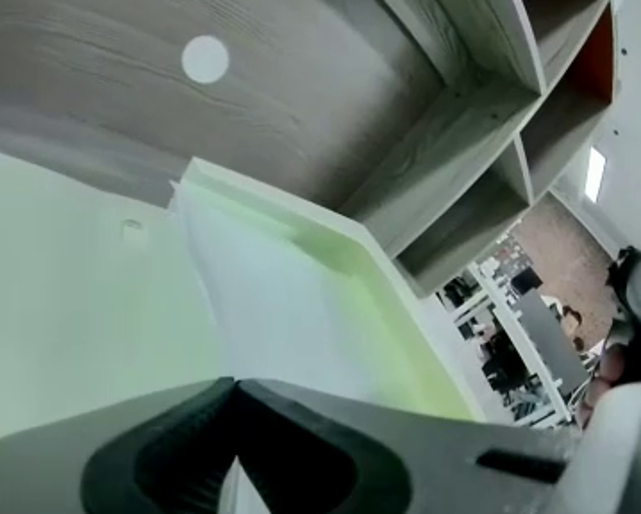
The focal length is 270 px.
What is the true 3D distance from the spot at pixel x=334, y=152 to the small white disc at pixel x=206, y=63? In cm, please. Number only.
21.4
What is the true 3D distance from the spot at pixel x=254, y=386 to the spot at pixel x=202, y=4? In cm, please. Number only.
31.3
What is the true 3D distance from the spot at pixel x=332, y=40 to the spot at pixel x=81, y=79? In cm, please. Number only.
27.7
What is the true 3D distance from the spot at pixel x=422, y=157 to the spot at pixel x=427, y=236? In cm, please. Number only.
28.1
The small white disc at pixel x=206, y=63 is less than 45 centimeters from camera, true?
Yes.
Which is the far one, the spot at pixel x=427, y=236 or the spot at pixel x=81, y=79?
spot at pixel x=427, y=236
Which has the lower depth value, the spot at pixel x=254, y=386 or the spot at pixel x=332, y=40?
spot at pixel x=254, y=386
